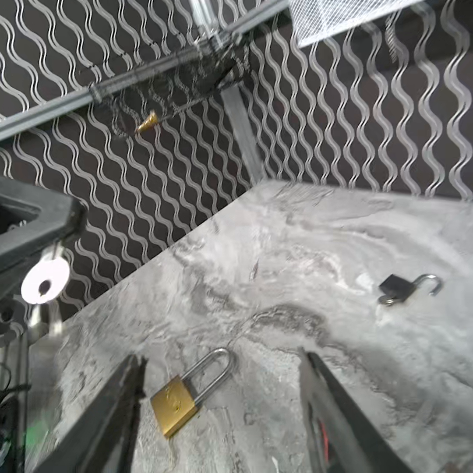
up-down alignment to the brass padlock seen at column 175, row 404, tool frame:
28cm down
gap fingertips the key seen at column 45, row 284:
8cm
the brass padlock seen at column 175, row 404 lateral side:
left
